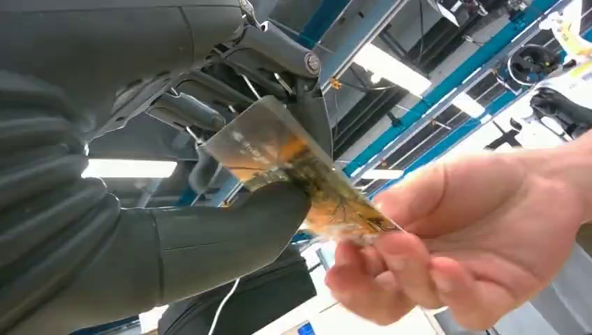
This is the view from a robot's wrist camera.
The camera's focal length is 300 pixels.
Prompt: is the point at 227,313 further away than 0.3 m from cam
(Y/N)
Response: Y

